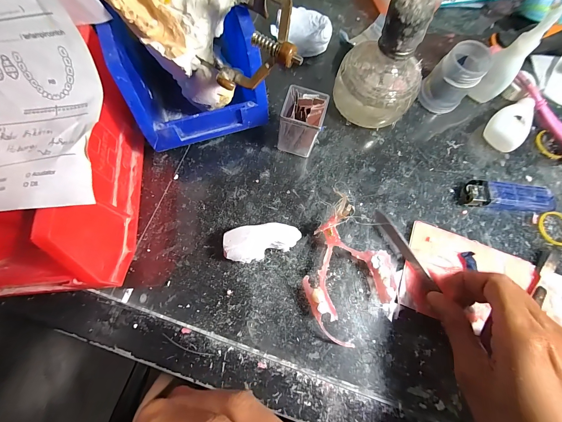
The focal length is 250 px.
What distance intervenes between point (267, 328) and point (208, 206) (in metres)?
0.114

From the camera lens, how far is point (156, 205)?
0.225 metres

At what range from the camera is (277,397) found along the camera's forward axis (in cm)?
18.6

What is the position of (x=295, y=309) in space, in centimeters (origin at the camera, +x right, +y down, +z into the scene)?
(1.2, 8.0, 20.6)

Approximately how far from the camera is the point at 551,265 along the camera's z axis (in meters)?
0.214

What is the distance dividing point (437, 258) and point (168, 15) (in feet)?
0.901

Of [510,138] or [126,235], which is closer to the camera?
[126,235]

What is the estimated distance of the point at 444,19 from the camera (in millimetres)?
316

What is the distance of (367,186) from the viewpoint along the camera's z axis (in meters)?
0.239

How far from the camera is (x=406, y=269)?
214 mm

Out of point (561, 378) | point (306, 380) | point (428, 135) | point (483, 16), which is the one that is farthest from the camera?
point (483, 16)

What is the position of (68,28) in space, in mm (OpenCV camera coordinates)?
(-106, -92, 126)

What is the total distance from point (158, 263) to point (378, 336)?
0.187 metres

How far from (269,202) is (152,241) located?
0.106 metres

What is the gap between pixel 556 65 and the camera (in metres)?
0.283

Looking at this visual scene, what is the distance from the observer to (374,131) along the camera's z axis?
258 mm

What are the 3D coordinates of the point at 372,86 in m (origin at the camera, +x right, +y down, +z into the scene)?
(0.079, -0.107, 0.217)

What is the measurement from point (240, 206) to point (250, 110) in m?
0.082

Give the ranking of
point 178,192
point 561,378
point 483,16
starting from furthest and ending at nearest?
1. point 483,16
2. point 178,192
3. point 561,378

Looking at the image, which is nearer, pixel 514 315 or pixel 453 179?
pixel 514 315

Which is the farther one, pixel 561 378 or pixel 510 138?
pixel 510 138

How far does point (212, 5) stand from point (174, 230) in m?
0.169

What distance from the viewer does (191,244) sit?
216 millimetres
